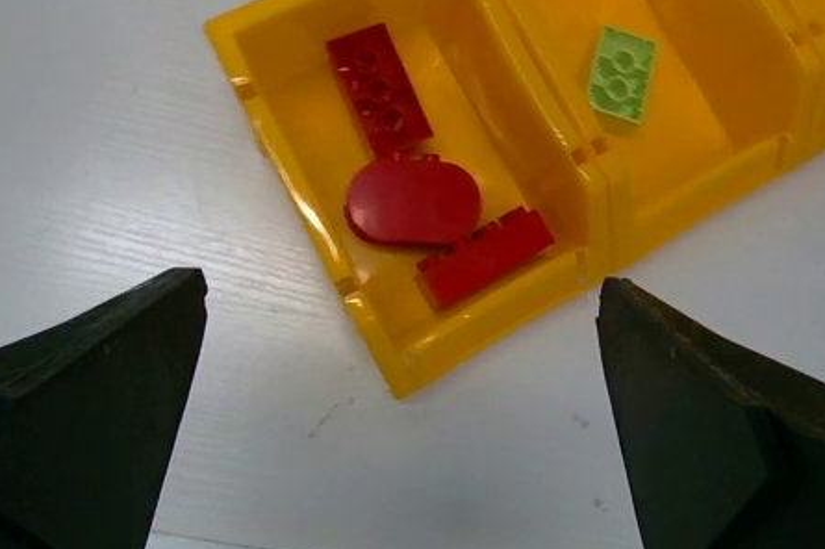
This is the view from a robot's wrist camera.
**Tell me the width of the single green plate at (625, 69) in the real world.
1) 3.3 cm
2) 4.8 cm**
1)

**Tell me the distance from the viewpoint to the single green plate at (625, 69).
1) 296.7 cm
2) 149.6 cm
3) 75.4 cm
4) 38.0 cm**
4)

